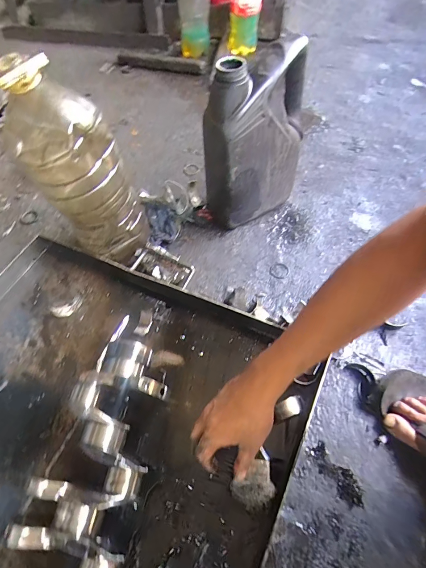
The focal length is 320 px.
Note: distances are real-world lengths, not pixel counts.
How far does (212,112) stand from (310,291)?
15.79 inches

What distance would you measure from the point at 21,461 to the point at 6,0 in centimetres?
180.4

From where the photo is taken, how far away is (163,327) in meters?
0.65

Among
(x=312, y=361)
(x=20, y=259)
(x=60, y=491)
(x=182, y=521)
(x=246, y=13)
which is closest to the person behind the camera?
(x=312, y=361)

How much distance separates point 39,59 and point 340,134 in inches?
32.58

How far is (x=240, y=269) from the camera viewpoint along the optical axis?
744 millimetres

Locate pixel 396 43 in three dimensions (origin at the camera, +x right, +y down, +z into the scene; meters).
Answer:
(0.647, -0.851, 1.182)

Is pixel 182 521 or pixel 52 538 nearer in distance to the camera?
pixel 52 538

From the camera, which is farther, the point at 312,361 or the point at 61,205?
the point at 61,205

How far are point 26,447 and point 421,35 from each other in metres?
1.72

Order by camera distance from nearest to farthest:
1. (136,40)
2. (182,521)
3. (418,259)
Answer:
(418,259), (182,521), (136,40)

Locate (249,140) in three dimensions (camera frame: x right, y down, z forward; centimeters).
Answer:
(6.8, -26.6, 60.9)

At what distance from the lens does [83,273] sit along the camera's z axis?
0.75m

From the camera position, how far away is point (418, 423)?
1.727 ft

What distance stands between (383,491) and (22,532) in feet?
1.69

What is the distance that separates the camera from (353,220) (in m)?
0.80

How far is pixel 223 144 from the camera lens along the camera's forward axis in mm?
606

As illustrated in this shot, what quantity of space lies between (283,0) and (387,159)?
0.98 m

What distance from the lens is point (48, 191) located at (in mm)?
541

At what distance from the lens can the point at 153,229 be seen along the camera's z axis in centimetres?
77.3

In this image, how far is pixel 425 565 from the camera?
461mm

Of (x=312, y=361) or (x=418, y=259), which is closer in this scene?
(x=418, y=259)

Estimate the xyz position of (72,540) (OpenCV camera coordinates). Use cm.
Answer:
(-17.6, 32.1, 39.3)
